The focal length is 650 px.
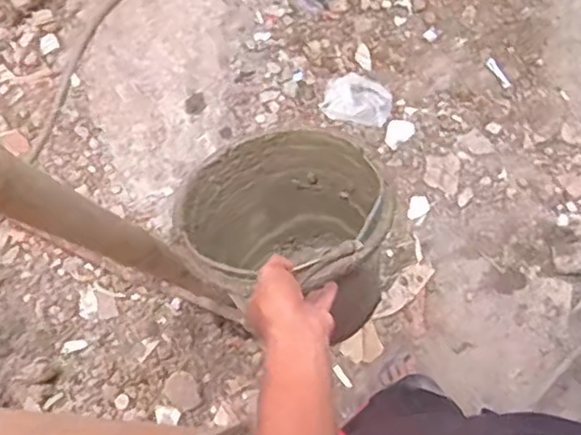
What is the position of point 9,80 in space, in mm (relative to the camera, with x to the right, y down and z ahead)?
(-798, -394, 1914)

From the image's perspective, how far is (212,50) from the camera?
1827mm

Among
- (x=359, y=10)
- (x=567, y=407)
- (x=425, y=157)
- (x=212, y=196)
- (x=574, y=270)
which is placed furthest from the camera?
(x=359, y=10)

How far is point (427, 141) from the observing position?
5.567ft

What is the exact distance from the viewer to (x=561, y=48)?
167.6 centimetres

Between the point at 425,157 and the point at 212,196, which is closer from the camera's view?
the point at 212,196

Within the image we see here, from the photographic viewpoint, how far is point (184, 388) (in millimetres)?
1520

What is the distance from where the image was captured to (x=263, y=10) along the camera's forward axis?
1896mm

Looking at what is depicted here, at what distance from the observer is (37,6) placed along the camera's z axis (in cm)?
196.7

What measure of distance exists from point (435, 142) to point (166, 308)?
0.81 m

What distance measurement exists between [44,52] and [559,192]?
1483 millimetres

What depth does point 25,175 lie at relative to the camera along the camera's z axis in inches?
26.57

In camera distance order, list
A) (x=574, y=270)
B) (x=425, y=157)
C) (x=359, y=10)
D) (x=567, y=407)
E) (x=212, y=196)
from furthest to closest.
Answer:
(x=359, y=10)
(x=425, y=157)
(x=574, y=270)
(x=567, y=407)
(x=212, y=196)

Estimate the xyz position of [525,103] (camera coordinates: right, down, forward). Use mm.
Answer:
(632, -306, 1680)

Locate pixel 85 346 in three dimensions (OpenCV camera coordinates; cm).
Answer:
(-48.5, 30.7, 160.2)

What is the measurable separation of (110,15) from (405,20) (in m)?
0.85

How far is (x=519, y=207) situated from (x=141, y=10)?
3.889ft

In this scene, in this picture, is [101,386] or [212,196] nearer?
[212,196]

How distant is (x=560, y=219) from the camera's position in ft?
5.14

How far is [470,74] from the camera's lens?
1746 millimetres

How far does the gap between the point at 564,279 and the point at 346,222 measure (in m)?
0.80

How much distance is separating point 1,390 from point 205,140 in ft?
2.52
